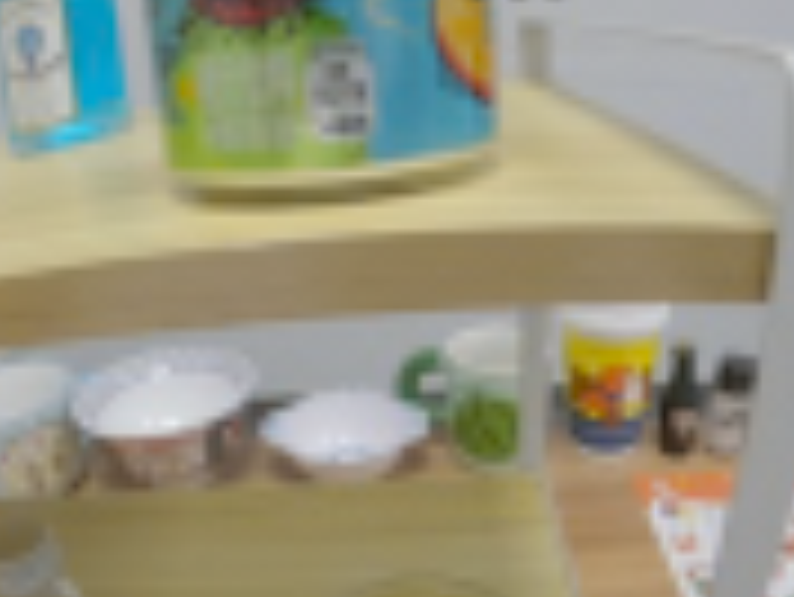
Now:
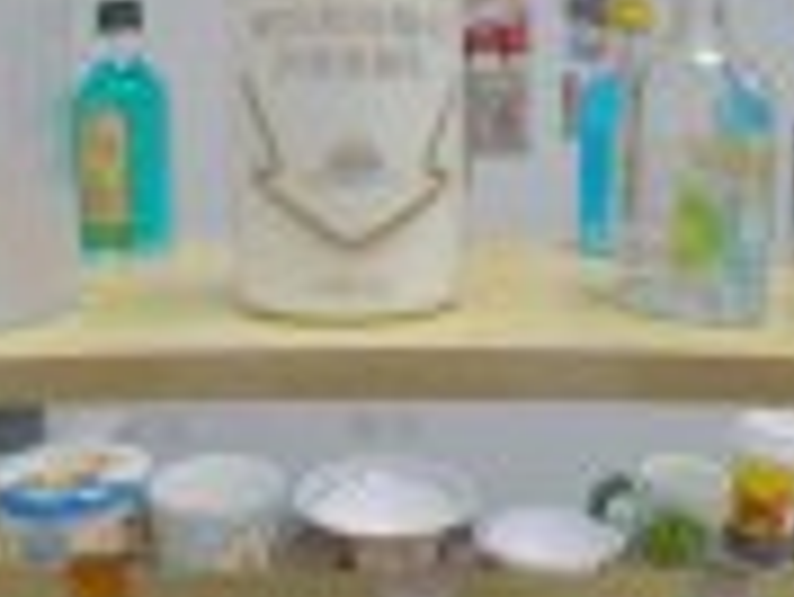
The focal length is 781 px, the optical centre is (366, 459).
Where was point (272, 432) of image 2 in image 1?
hidden
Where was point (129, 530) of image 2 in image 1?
out of view
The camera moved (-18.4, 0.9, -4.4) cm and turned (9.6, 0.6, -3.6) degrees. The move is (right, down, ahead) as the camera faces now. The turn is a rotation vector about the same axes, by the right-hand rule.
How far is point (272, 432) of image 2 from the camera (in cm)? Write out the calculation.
In image 1: hidden, so can't triangulate
Depth: about 213.9 cm
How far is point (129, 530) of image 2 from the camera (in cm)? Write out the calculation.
In image 1: out of view, so can't triangulate
Depth: about 63.6 cm
